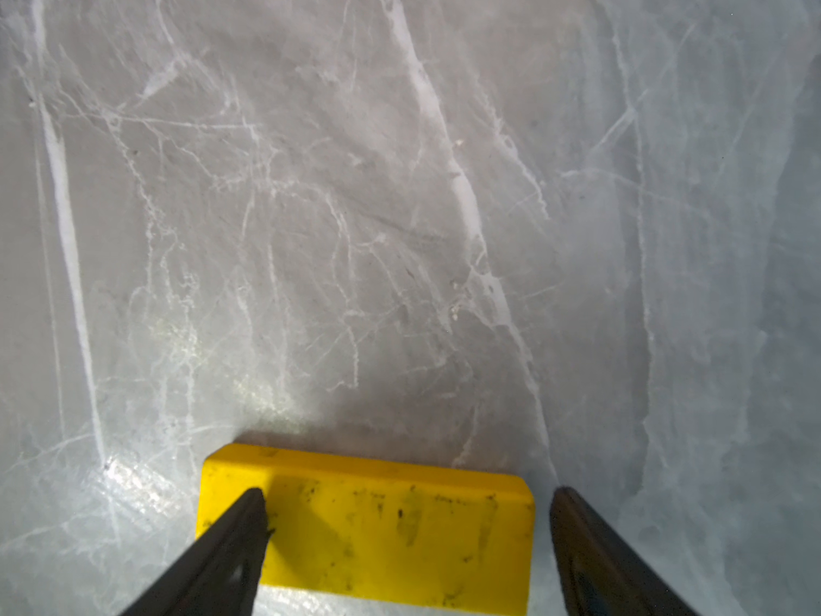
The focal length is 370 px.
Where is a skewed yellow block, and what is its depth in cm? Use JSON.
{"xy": [386, 530], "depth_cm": 9.7}
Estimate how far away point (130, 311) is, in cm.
11.6
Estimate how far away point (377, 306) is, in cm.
11.4
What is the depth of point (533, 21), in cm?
11.6
